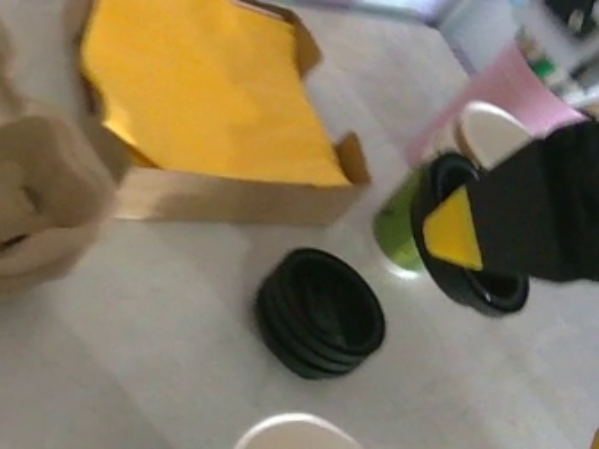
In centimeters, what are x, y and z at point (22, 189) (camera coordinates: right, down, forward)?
(-16.7, -2.1, 41.3)

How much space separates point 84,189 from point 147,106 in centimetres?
12.3

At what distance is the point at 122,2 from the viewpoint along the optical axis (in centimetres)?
52.0

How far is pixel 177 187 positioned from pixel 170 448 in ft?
0.549

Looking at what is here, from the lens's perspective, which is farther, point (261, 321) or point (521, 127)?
point (521, 127)

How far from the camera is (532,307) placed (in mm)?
685

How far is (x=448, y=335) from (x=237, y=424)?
0.225 m

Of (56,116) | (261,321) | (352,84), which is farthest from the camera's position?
(352,84)

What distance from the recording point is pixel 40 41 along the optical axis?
535 millimetres

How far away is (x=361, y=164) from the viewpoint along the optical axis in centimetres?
57.1

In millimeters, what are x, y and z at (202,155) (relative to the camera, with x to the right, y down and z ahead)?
(-71, -50, 506)

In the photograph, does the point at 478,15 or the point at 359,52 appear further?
the point at 478,15

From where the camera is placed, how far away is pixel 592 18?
0.276 metres

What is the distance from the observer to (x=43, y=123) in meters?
0.400

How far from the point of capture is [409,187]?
21.91 inches

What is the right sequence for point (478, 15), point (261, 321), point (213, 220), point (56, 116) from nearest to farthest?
point (56, 116) → point (261, 321) → point (213, 220) → point (478, 15)

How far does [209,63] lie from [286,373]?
10.04 inches

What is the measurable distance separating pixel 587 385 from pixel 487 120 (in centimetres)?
28.7

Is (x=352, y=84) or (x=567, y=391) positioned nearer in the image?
(x=567, y=391)

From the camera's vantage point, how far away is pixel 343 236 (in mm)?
595

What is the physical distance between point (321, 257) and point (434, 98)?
0.382m

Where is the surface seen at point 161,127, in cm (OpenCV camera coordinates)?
(-9.9, -7.0, 49.4)

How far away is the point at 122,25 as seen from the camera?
0.518 meters
